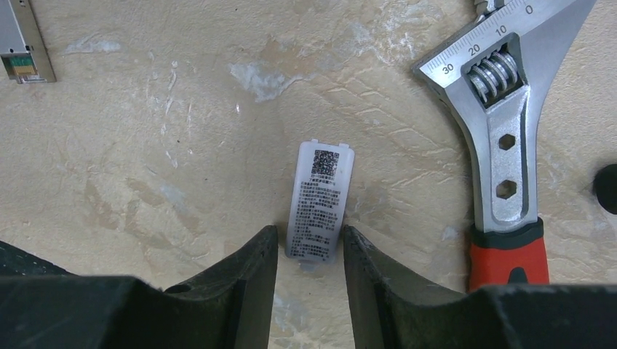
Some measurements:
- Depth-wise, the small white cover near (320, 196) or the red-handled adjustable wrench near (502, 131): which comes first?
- The closer one is the red-handled adjustable wrench.
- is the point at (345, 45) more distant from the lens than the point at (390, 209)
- no
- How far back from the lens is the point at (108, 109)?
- Maybe 137 mm.
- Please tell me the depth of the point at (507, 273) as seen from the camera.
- Around 138 mm.
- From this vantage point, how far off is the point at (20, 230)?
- I'd estimate 161 mm.
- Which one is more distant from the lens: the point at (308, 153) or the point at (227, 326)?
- The more distant is the point at (308, 153).
